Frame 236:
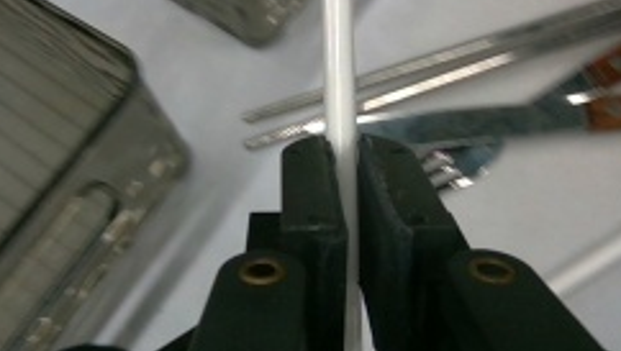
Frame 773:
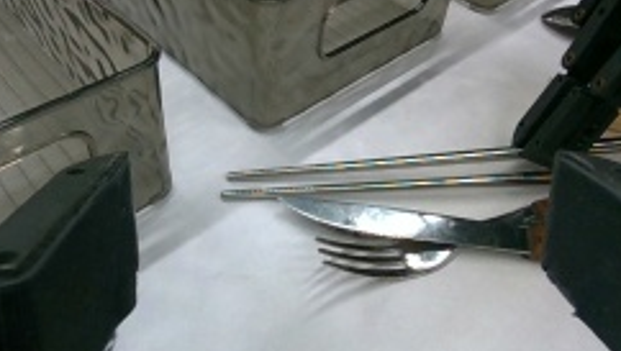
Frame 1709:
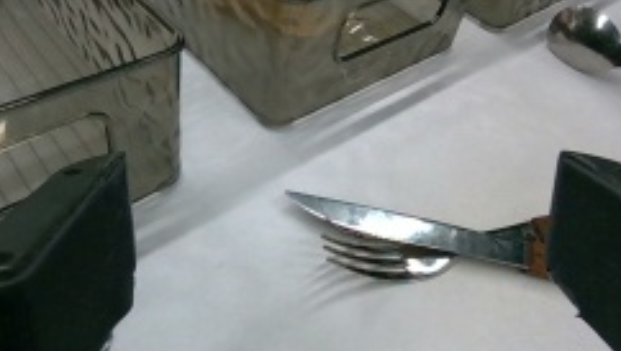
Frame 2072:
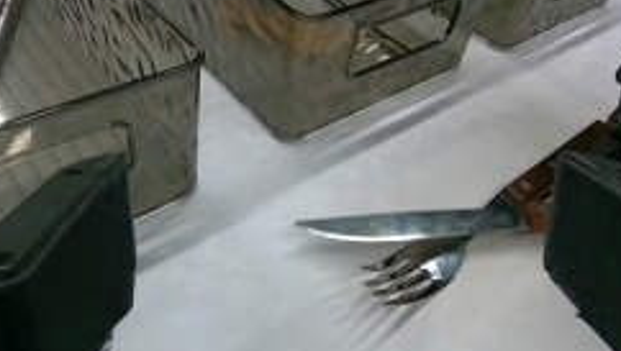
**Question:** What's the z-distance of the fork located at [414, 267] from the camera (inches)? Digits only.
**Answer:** 9.7

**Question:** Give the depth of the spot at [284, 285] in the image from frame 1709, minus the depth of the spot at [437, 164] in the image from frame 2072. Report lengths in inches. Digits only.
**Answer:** -2.8

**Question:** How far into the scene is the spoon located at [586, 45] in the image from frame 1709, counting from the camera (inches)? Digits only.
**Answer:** 13.9

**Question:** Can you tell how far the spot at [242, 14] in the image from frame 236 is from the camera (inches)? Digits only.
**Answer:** 8.5

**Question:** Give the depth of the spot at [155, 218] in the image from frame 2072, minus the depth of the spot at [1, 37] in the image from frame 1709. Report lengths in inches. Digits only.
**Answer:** -2.0

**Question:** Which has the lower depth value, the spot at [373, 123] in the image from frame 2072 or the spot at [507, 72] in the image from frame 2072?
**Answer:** spot at [373, 123] in the image from frame 2072

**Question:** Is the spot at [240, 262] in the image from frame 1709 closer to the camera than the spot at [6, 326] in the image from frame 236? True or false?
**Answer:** false

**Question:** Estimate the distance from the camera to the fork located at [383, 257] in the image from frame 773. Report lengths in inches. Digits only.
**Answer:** 9.1

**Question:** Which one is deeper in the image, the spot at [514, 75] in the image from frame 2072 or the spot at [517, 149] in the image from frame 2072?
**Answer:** spot at [514, 75] in the image from frame 2072

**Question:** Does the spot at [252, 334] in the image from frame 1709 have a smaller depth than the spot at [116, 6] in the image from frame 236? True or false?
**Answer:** true

